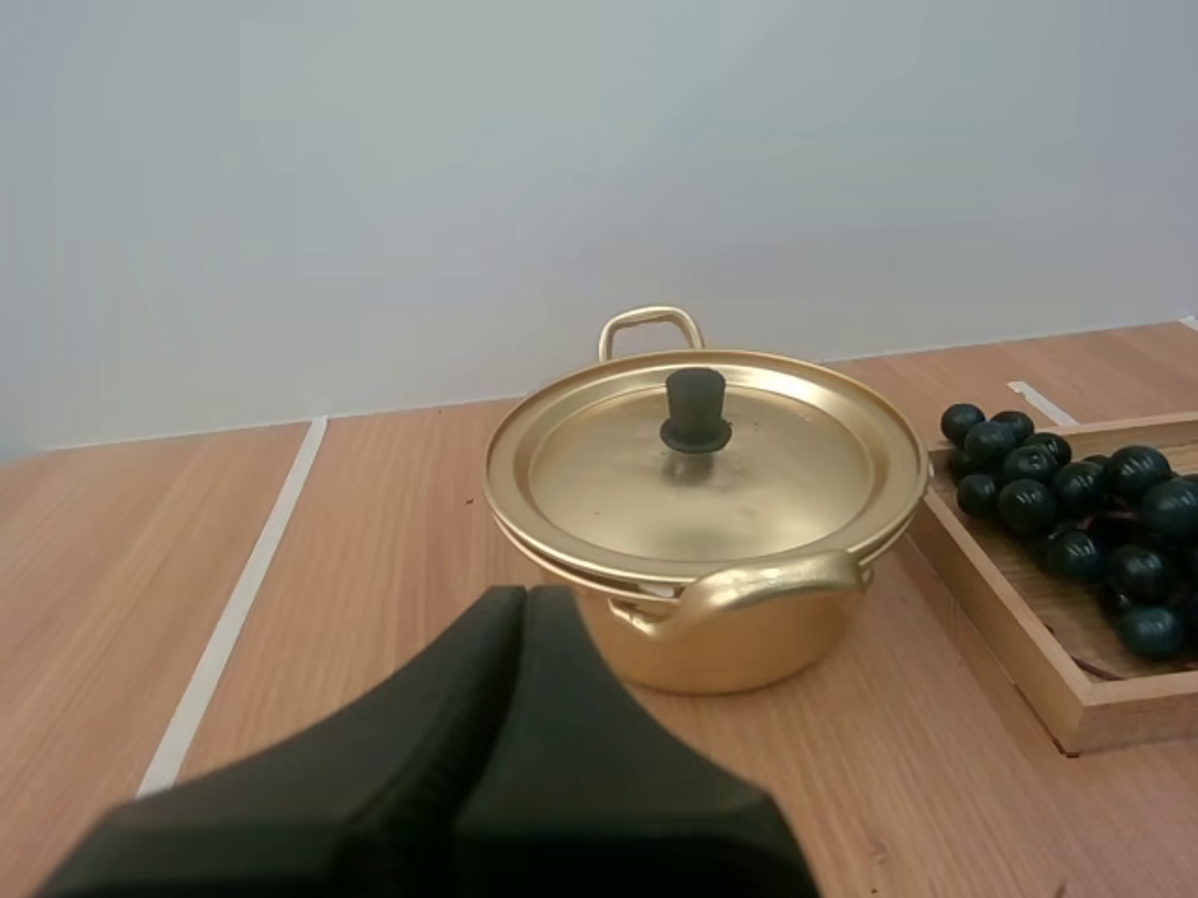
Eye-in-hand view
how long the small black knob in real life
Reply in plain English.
The maximum extent of the small black knob is roughly 3.2 cm.
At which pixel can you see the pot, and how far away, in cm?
(740, 646), 24.4 cm
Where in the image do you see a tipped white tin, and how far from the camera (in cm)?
The camera can't see the tipped white tin from here.
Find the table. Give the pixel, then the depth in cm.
(377, 564), 35.6 cm
